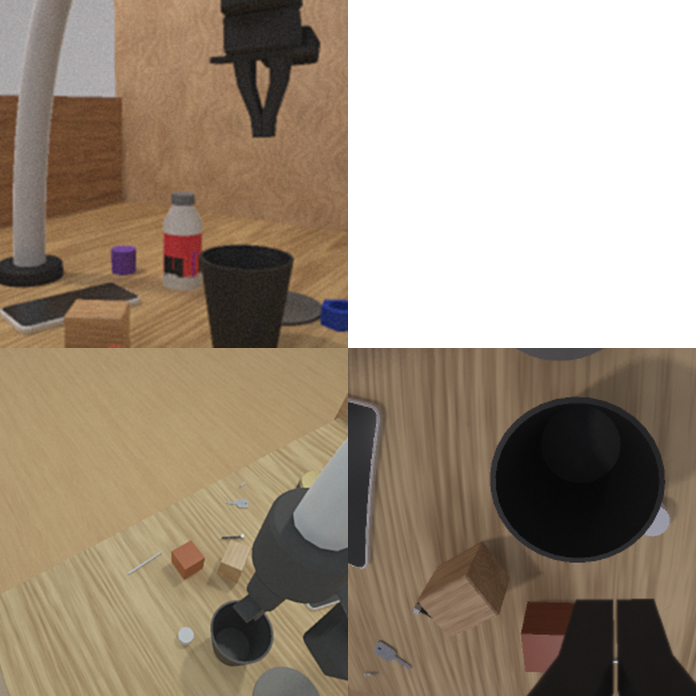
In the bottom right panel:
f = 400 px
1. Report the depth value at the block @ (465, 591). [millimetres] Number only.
279
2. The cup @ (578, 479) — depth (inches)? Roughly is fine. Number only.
11
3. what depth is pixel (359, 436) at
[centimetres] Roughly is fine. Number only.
29
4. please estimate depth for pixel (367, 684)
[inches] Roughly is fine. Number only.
17
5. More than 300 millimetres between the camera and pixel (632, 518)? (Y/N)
N
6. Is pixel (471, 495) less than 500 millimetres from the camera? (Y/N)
Y
